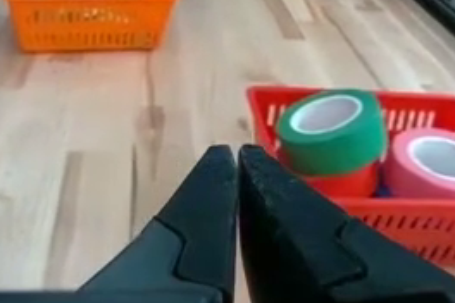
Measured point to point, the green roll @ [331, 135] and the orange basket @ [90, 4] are 25 cm apart.
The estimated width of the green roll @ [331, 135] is 6 cm.
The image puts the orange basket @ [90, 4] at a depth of 48 cm.
